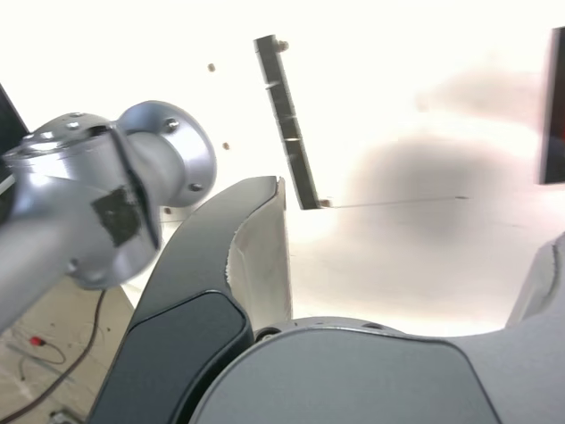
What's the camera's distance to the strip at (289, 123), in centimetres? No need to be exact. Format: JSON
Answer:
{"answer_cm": 29}
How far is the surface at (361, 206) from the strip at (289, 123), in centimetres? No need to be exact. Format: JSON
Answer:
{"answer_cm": 10}
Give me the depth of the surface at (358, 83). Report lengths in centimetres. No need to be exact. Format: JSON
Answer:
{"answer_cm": 26}
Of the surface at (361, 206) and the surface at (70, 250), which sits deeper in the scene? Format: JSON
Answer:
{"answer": "surface at (361, 206)"}
